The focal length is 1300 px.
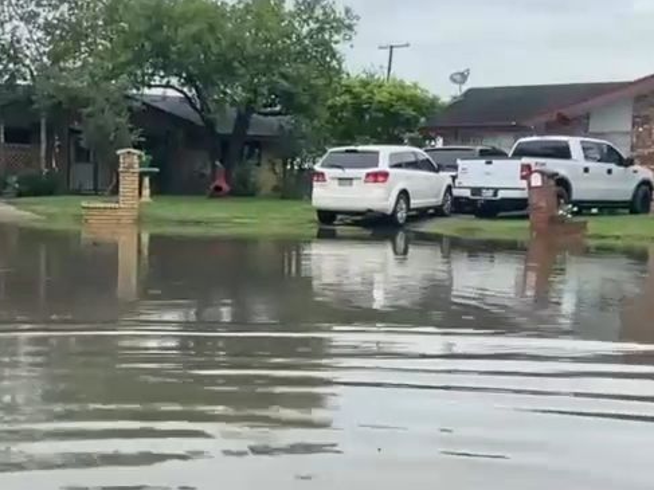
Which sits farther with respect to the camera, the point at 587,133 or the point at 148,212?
the point at 587,133

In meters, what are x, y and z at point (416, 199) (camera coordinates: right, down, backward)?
(1.87, -0.95, -27.33)

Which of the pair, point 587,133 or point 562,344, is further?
point 587,133

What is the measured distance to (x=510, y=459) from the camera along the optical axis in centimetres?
619

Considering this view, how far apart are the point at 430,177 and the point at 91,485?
74.5 ft

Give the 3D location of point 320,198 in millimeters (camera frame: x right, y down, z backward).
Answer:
(-141, -959, -26679)

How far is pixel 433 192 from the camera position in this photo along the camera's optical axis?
92.0 ft

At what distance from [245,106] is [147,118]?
772 centimetres

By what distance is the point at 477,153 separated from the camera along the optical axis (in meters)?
30.9

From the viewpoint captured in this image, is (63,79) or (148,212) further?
(63,79)

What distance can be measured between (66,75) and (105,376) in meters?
32.3

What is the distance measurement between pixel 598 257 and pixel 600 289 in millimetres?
5479

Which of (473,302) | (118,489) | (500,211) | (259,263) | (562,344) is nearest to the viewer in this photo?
(118,489)

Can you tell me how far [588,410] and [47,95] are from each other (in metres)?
33.8

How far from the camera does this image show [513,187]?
92.3 ft

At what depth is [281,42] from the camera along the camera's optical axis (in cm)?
3728

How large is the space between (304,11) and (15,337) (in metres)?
30.3

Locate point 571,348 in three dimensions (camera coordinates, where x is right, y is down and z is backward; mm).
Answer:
(1814, 771, -9803)

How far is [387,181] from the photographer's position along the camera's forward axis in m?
26.3

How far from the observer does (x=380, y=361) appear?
8.87m

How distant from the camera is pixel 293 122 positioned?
4064 cm

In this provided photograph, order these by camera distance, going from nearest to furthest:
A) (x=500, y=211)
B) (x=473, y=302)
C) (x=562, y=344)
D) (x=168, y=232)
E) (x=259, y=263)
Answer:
(x=562, y=344) → (x=473, y=302) → (x=259, y=263) → (x=168, y=232) → (x=500, y=211)

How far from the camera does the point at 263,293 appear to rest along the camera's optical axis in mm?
13017
